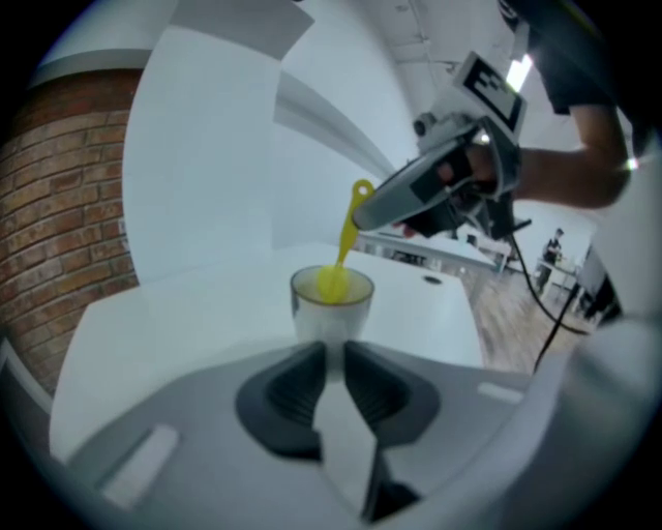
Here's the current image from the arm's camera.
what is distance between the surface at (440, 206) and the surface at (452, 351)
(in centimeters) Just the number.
18.6
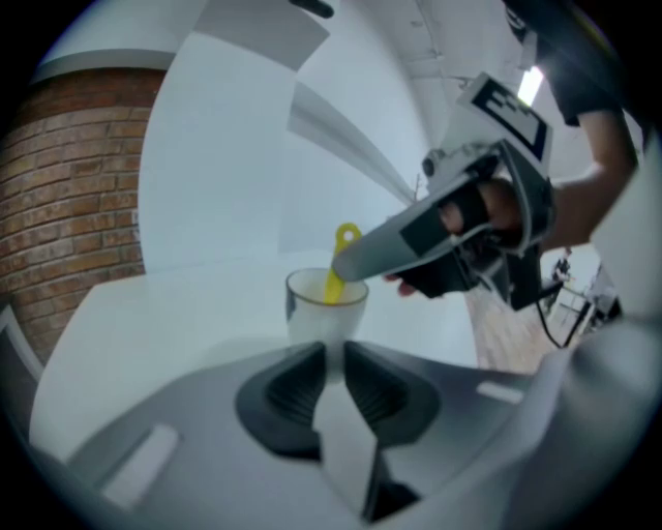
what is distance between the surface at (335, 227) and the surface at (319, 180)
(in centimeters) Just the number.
33.8
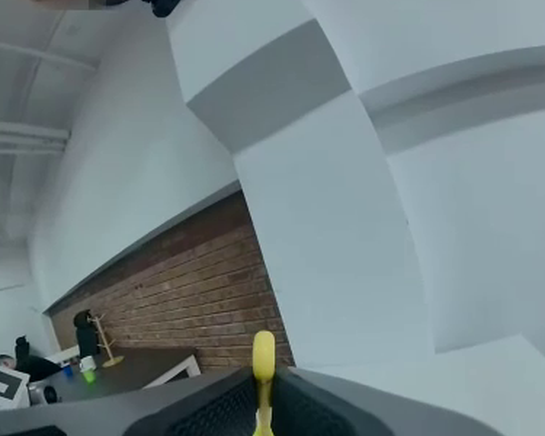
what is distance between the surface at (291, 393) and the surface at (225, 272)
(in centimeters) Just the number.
90.9
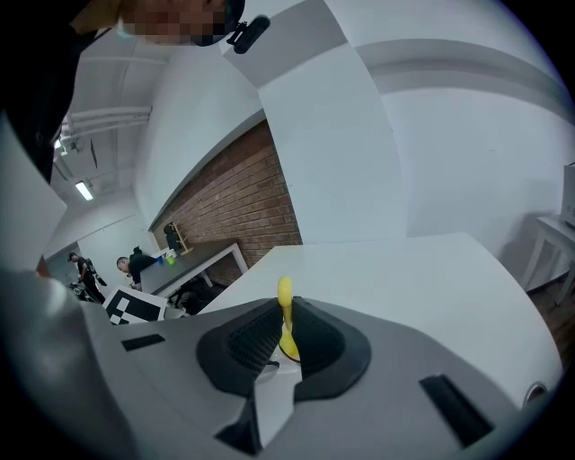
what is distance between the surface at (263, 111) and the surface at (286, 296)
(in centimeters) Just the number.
74.8
